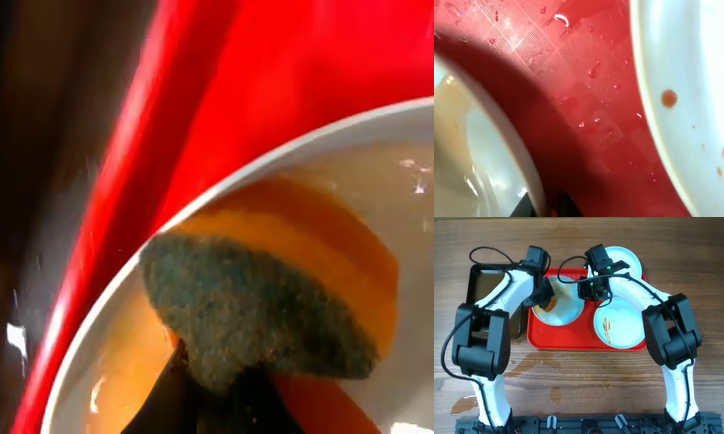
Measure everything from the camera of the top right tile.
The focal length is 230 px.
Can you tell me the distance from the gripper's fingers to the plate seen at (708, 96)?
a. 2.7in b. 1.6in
a
